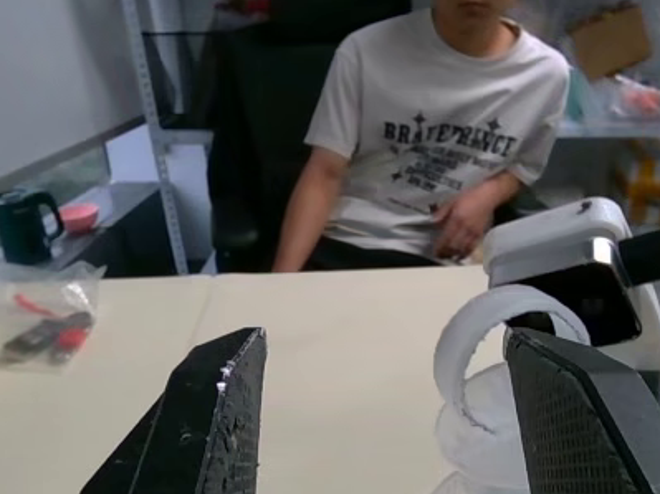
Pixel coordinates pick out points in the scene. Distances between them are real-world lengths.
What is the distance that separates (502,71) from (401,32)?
0.613ft

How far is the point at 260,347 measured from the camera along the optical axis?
0.328 ft

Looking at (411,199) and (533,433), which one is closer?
(533,433)

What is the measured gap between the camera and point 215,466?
68mm

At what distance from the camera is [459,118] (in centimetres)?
117.2

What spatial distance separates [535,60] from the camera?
46.01 inches

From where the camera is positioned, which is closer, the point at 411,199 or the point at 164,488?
the point at 164,488

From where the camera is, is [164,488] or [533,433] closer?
[164,488]

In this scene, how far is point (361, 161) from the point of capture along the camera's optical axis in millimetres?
1230

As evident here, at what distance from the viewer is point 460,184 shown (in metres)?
1.220

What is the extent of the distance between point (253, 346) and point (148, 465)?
0.097ft

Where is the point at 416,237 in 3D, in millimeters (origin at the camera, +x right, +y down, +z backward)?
(162, -17, -1244)

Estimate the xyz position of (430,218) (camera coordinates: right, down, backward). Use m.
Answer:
(0.187, -0.051, -1.224)

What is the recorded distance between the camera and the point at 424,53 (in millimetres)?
1141

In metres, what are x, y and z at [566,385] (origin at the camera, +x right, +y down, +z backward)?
(0.029, 0.017, -0.080)

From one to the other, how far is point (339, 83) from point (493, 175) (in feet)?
1.093

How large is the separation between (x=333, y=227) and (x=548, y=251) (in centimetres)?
100.7

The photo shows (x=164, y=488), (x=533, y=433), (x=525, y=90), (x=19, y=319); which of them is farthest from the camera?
(x=525, y=90)

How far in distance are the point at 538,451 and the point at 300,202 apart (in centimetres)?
111.9

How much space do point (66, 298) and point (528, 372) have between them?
0.653m

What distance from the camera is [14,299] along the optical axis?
65.9cm

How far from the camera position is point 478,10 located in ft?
3.506

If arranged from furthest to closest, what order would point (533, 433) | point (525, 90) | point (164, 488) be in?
point (525, 90) > point (533, 433) > point (164, 488)
